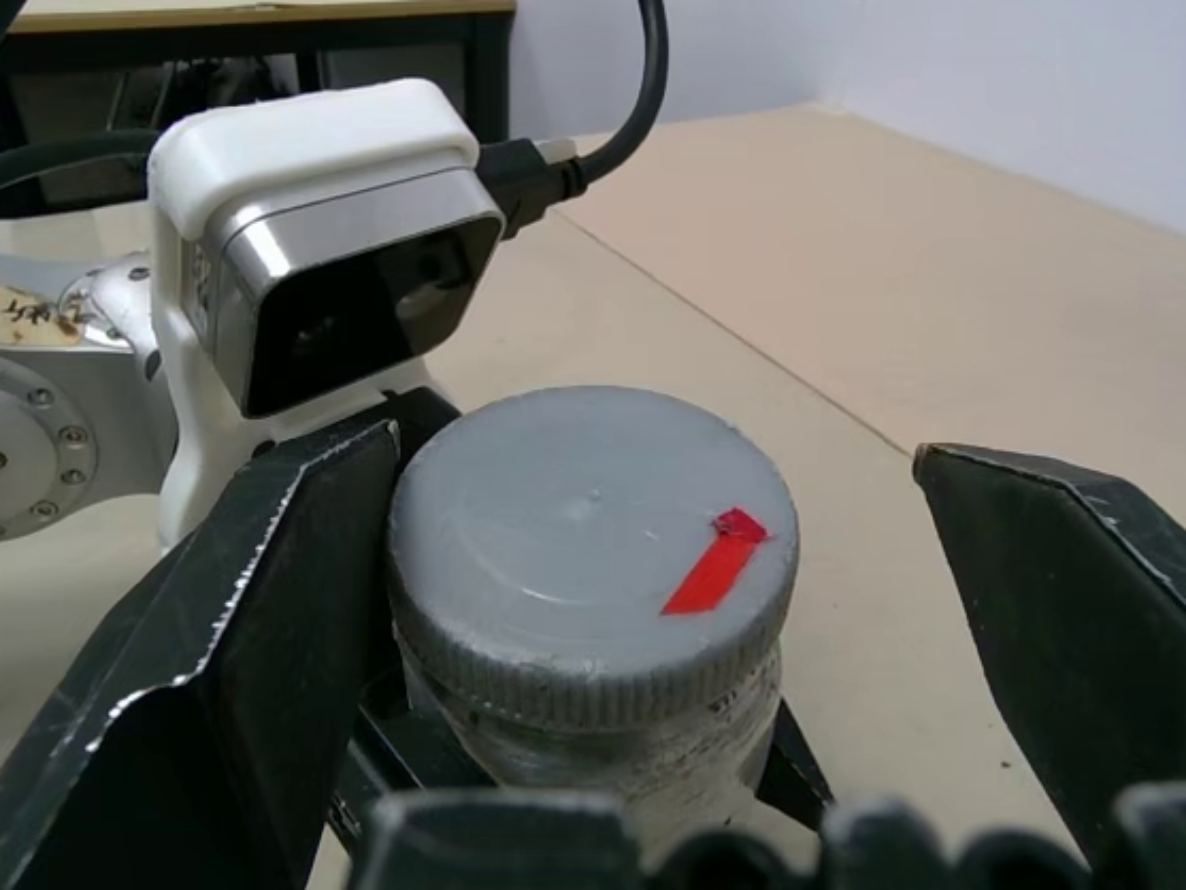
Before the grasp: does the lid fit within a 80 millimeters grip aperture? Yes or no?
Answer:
yes
